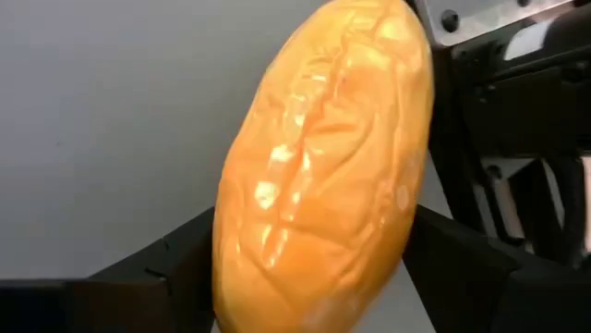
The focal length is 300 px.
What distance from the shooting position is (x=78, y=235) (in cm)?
9.6

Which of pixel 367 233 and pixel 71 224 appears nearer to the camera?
pixel 367 233

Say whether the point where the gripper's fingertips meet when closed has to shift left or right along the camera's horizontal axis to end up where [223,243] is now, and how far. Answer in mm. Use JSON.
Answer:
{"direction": "left", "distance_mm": 27}

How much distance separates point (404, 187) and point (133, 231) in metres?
0.088

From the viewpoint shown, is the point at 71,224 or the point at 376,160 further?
the point at 71,224

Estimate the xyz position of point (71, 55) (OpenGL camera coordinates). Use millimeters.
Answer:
(-71, 35, -96)

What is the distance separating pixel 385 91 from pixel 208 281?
0.067 meters

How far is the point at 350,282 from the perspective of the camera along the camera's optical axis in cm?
7.1

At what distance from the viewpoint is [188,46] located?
10.7 cm

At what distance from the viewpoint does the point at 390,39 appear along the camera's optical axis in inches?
3.10

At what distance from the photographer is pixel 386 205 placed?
7.4 centimetres

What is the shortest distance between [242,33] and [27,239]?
0.098 metres

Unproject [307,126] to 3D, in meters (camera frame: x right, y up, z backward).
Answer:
(0.003, 0.009, -0.072)

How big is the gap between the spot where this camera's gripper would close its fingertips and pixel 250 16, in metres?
0.079

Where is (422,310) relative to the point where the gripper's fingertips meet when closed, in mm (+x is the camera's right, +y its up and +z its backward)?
(51, -51, -33)

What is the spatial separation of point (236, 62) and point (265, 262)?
0.250 ft

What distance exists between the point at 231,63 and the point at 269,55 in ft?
0.049

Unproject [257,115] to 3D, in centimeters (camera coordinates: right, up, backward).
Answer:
(-0.9, 1.3, -7.7)

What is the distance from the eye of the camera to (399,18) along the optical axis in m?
0.081

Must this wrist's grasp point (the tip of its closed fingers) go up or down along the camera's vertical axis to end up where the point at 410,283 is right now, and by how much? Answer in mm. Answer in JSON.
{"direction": "down", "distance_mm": 37}

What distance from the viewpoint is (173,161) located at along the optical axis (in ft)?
0.349

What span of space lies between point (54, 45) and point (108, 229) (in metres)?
0.061

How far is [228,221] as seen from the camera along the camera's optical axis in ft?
0.236

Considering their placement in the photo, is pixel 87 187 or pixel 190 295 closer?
pixel 190 295

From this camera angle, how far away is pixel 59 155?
9.6 cm
